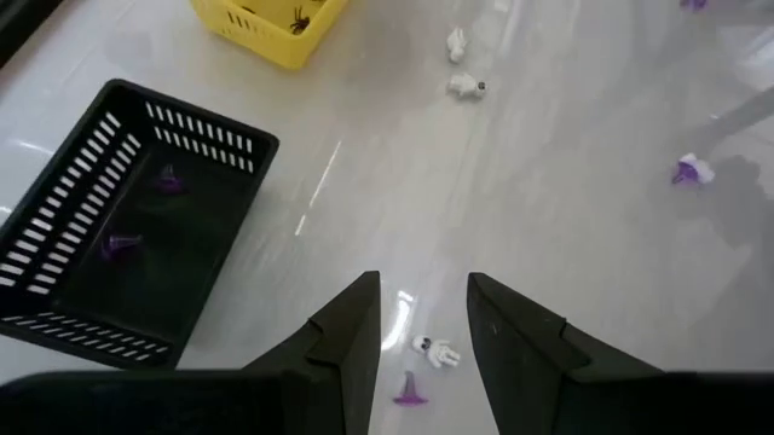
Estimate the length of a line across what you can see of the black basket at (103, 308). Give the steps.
Real span ≈ 15.4 cm
Edge pixels: (63, 351), (179, 101)
Apparent span = √((179 - 63)² + (351 - 101)²) = 276 px
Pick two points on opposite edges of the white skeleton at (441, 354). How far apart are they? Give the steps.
Real span ≈ 3.2 cm
Edge pixels: (421, 336), (455, 366)
Apparent span = √((455 - 421)² + (366 - 336)²) = 45 px
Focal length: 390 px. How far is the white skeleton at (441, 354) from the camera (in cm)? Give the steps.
Distance from the camera = focal length × real span / apparent span = 390 × 3.2 / 45 = 27.7 cm
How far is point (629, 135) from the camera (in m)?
0.391
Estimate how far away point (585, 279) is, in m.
0.330
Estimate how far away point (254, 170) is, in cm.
28.6
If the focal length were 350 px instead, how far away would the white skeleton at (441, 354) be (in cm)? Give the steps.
Distance from the camera = focal length × real span / apparent span = 350 × 3.2 / 45 = 24.9 cm
